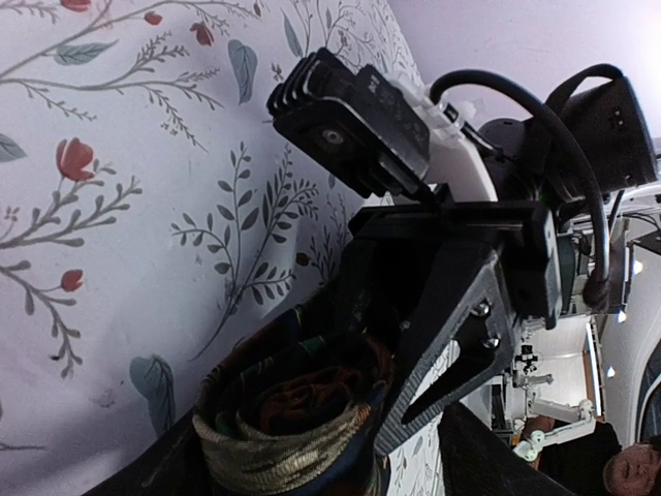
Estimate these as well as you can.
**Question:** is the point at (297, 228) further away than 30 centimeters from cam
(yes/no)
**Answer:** no

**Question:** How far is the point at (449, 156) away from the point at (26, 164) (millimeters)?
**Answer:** about 136 millimeters

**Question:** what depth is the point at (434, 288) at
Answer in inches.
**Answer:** about 4.6 inches

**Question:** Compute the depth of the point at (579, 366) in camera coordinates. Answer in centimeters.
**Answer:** about 280.9 centimeters

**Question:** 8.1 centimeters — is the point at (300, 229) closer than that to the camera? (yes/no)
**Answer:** no

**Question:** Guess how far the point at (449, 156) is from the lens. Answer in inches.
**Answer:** about 5.0 inches

